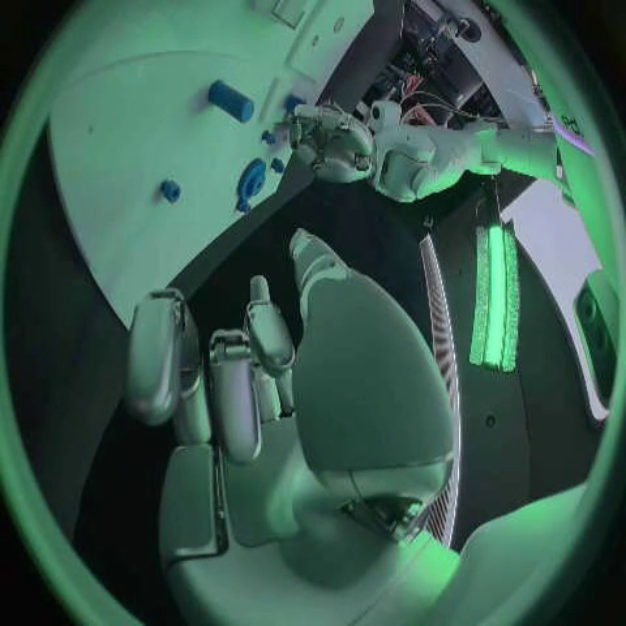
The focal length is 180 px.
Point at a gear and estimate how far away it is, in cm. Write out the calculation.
Location: (249, 179)
Edges: (237, 209), (262, 160)
Apparent size = sqrt((262 - 237)**2 + (209 - 160)**2) = 55 px
Actual size ~ 7.8 cm
Depth = focal length * actual size / apparent size = 180 * 7.8 / 55 = 25.5 cm
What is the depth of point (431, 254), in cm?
196.7
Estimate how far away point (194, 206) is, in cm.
16.7
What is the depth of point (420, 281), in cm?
176.4
